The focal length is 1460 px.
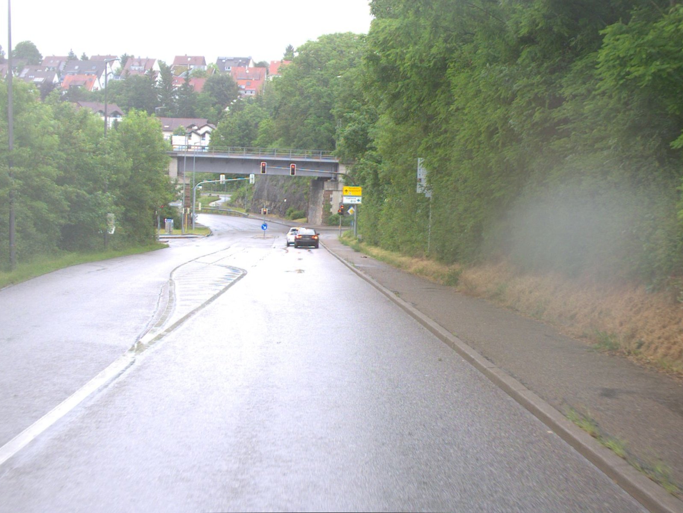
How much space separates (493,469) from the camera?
371 inches

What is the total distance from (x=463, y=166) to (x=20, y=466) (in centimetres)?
3433

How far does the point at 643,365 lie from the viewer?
17004 mm

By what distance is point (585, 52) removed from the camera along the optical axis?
31.4 meters

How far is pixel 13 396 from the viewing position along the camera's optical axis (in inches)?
503

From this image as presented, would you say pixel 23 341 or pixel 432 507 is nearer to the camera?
pixel 432 507

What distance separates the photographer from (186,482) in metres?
8.68

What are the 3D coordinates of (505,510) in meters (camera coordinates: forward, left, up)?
(7.96, -0.89, -1.37)

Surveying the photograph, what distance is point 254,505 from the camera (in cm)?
803

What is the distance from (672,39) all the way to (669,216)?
3.47 metres

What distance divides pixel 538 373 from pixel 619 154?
9472 millimetres

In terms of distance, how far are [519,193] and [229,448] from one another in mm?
25808

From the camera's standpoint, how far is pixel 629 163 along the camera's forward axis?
2347 cm

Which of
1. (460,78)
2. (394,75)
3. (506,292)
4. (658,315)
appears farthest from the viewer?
(394,75)

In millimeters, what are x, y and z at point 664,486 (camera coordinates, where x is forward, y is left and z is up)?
(8421, -1853, -1310)

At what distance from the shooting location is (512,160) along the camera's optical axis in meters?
35.2

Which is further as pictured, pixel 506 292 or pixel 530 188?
pixel 530 188

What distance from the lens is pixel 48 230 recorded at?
182ft

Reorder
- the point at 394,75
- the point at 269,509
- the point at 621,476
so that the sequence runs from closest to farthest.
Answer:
the point at 269,509 < the point at 621,476 < the point at 394,75

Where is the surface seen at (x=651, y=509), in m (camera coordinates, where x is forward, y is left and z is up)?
(7.97, -1.68, -1.36)

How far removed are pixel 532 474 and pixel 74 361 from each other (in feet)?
26.6

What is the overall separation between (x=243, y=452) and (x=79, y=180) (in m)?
60.4

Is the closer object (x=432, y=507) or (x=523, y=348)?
(x=432, y=507)
